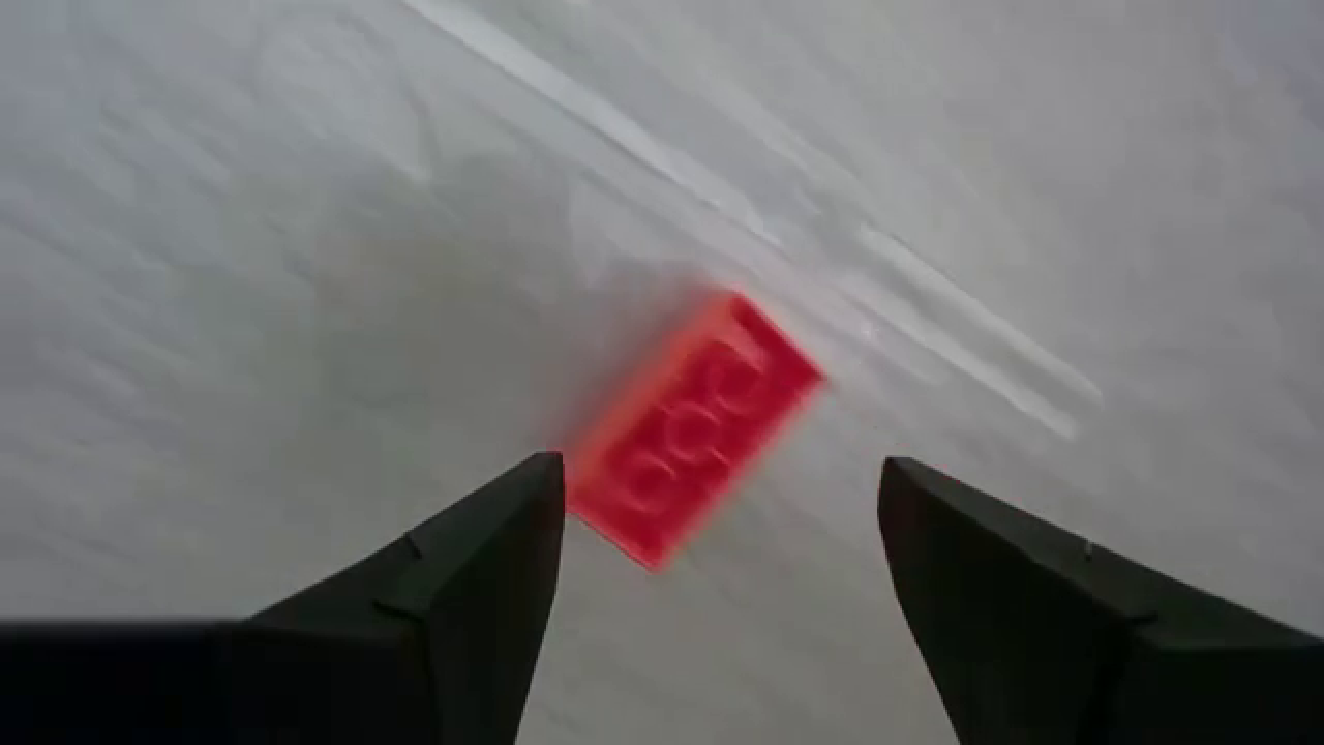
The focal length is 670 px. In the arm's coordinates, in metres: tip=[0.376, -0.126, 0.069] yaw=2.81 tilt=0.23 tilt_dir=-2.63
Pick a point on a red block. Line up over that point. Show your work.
Red block: at (658, 458)
Where the gripper would land: (678, 416)
Gap right in the image ~ -0.004 m
Gap up in the image ~ -0.010 m
Image right, in the arm's axes = (cos(yaw), sin(yaw)) = (cos(2.81), sin(2.81)) = (-0.946, 0.326)
Image up, in the arm's axes = (-sin(yaw), cos(yaw)) = (-0.326, -0.946)
Move = gap right * image right + gap up * image up = -0.004 * (-0.946, 0.326) + (-0.010) * (-0.326, -0.946) = (0.007, 0.008) m
New position = tip + move = (0.376, -0.126) + (0.007, 0.008) = (0.383, -0.118) m
Length of the move = sqrt(0.007**2 + 0.008**2) = 0.011 m
Already lined up (within 0.02 m)? 0.011 < 0.02, so yes
